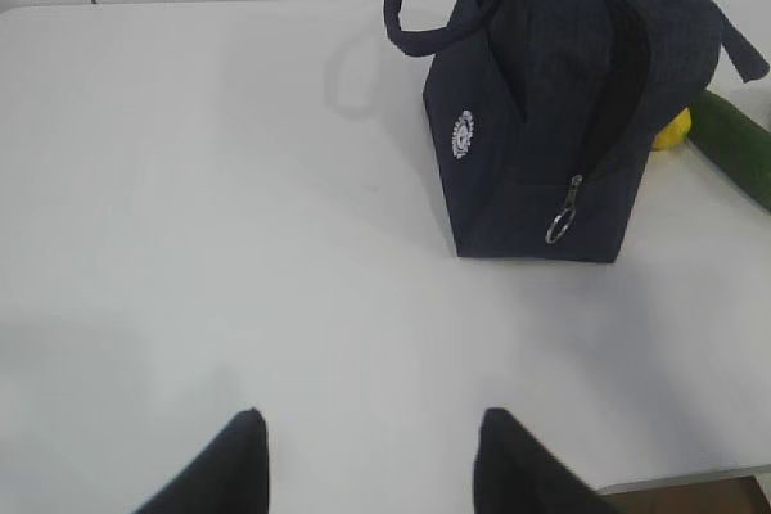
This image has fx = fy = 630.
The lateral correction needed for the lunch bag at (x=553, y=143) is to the right.
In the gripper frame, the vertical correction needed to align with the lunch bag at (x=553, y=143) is 19 millimetres up.
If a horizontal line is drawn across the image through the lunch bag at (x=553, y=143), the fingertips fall below it.
